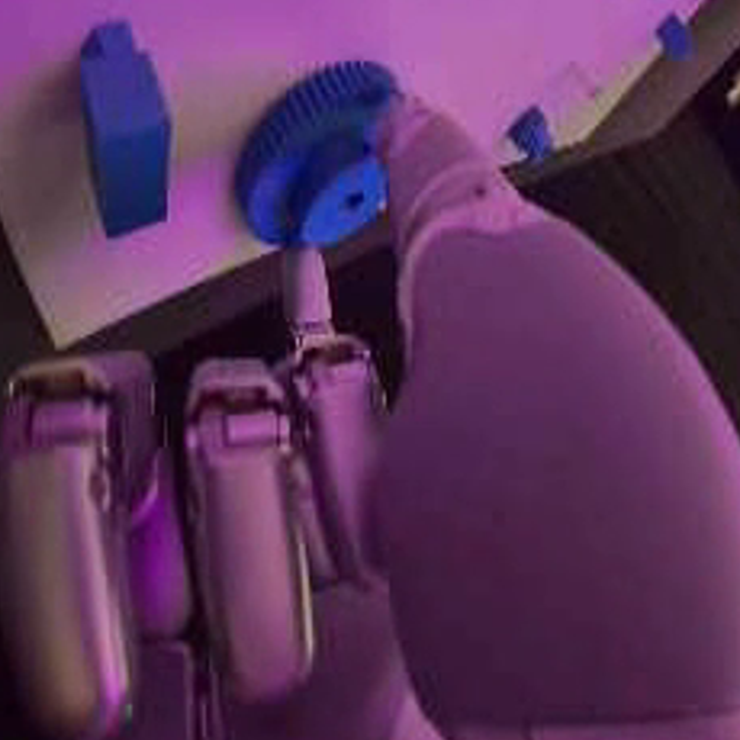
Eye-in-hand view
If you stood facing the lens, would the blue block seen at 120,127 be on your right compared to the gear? Yes.
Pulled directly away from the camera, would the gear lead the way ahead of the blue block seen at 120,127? Yes.
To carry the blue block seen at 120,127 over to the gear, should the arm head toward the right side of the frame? Yes.
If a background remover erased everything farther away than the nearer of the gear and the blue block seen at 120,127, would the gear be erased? Yes.
